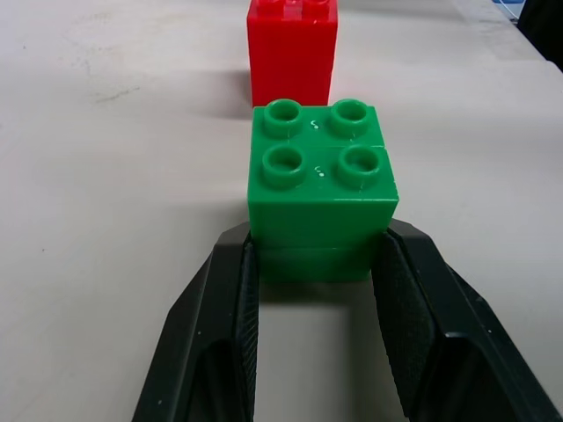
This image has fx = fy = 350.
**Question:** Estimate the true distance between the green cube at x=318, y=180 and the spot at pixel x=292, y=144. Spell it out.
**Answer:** One centimetre.

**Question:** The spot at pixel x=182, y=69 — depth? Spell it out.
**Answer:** Eighteen centimetres.

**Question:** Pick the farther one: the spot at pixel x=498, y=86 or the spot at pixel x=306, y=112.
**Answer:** The spot at pixel x=498, y=86.

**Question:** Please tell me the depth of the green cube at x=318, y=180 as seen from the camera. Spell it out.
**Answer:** Eight centimetres.

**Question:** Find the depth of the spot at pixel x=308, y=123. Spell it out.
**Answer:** Nine centimetres.

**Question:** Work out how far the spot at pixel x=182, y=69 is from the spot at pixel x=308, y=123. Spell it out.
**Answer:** Eleven centimetres.

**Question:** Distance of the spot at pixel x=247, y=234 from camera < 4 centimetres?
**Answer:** Nope.

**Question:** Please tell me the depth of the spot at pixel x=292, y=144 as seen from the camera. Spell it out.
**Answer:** Eight centimetres.

